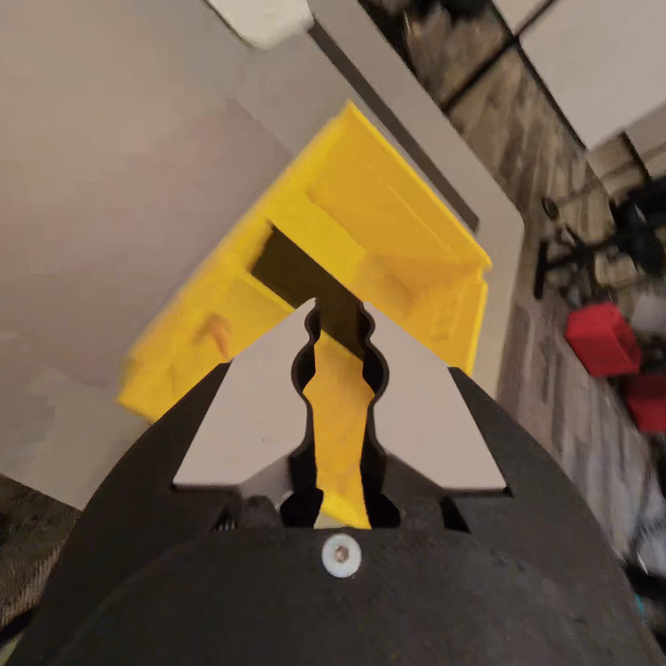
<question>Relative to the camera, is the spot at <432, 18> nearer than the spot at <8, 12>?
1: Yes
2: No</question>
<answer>2</answer>
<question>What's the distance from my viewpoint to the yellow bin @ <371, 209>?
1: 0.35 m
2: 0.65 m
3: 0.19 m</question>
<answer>1</answer>
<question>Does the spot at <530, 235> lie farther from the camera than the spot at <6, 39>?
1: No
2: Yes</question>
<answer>2</answer>
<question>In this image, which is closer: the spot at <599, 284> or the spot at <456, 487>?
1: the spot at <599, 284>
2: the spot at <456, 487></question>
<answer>2</answer>
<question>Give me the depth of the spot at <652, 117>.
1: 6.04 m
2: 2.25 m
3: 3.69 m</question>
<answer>3</answer>
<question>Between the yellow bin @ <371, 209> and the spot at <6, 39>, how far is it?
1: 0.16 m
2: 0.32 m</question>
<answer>2</answer>
